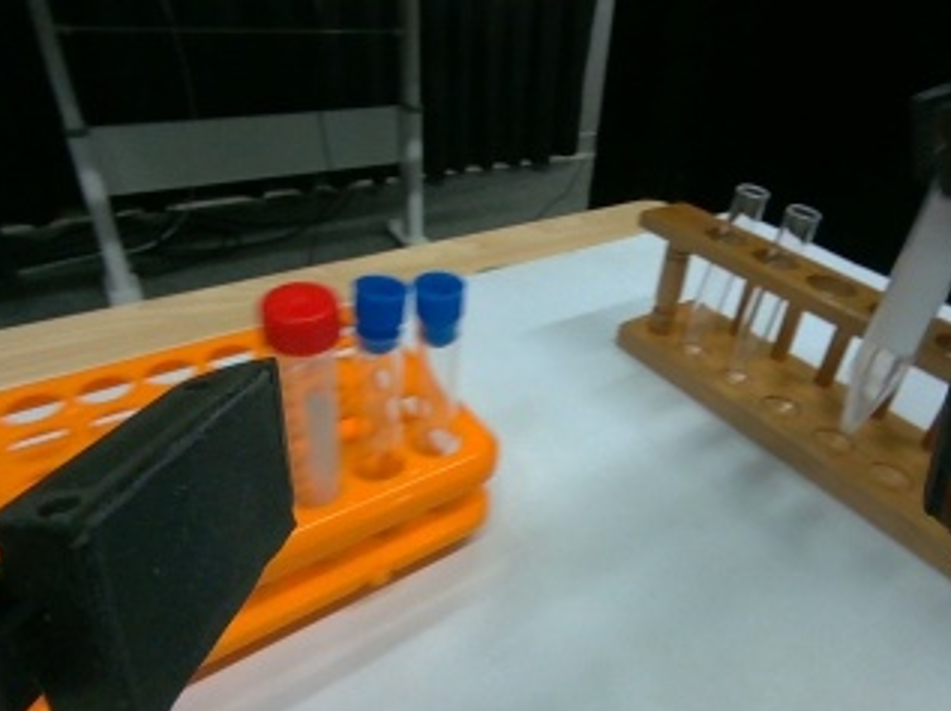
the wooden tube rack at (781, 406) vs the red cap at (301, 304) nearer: The red cap
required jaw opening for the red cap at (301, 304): 18 millimeters
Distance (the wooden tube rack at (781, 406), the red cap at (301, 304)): 250 millimeters
